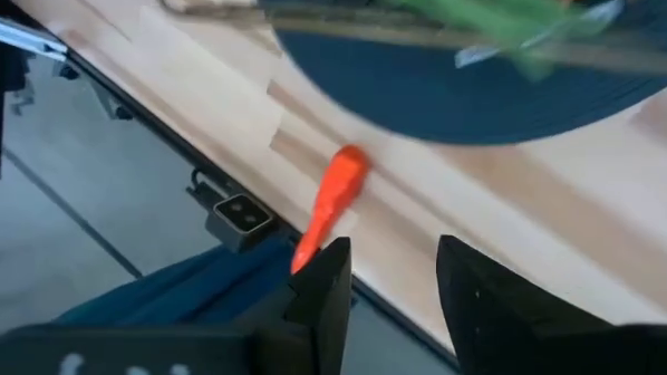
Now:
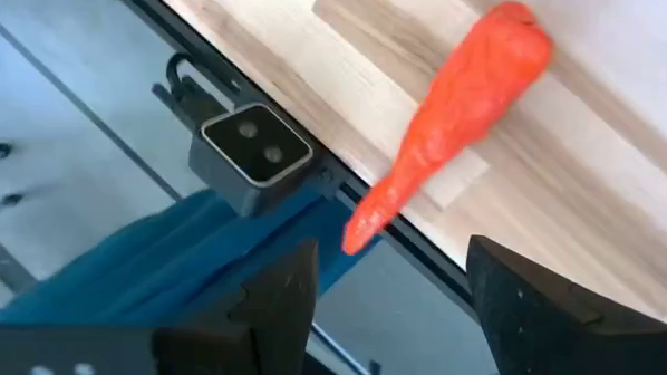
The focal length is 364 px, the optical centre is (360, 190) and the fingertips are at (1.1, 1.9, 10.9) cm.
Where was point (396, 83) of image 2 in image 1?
[310, 179]
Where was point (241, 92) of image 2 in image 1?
[232, 188]
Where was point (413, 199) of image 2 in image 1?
[327, 238]
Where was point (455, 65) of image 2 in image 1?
[326, 170]
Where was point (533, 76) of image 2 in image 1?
[358, 174]
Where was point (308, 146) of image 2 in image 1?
[268, 215]
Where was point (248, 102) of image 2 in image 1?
[236, 193]
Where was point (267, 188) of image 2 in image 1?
[248, 235]
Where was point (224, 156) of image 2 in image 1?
[225, 220]
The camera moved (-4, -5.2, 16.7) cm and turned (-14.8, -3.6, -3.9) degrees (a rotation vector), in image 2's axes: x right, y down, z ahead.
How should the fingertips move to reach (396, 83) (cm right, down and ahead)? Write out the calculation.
In image 1: (310, 179)
Lens distortion: small
Corrected for the turn = (310, 179) rotated by (14.8, 3.6, 3.9) degrees = (336, 80)
Parallax in x = 336 − 396 = -60 px
Pixels from centre = 336 − 360 = -24 px
Depth = (focal length × move right − pixels from centre × move ahead) ÷ parallax = (364 × (-4) − (-24) × 16.7) ÷ (-60) = (-1456 − (-400.8)) ÷ (-60) = -1055.2 ÷ (-60) = 17.6 cm
Right of the camera = (x − centre x) × depth ÷ focal length = (396 − 360) × 17.6 ÷ 364 = 1.7 cm
Down from the camera = (y − centre y) × depth ÷ focal length = (83 − 190) × 17.6 ÷ 364 = -5.2 cm
From the fingertips = (right, down, depth) − fingertips = (1.7, -5.2, 17.6) − (1.1, 1.9, 10.9) = (0.6, -7.1, 6.7) cm
Would closing now pinch that exact spot? no
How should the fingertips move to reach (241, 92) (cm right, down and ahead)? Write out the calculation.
In image 1: (232, 188)
Lens distortion: small, but the shift is too small to rely on once the turn is undone
Depth by eye ≈ 21.0 cm
Right of the camera = (x − centre x) × depth ÷ focal length = (241 − 360) × 21.0 ÷ 364 = -6.9 cm
Down from the camera = (y − centre y) × depth ÷ focal length = (92 − 190) × 21.0 ÷ 364 = -5.7 cm
From the fingertips = (right, down, depth) − fingertips = (-6.9, -5.7, 21.0) − (1.1, 1.9, 10.9) = (-8.0, -7.6, 10.1) cm
Would closing now pinch that exact spot? no
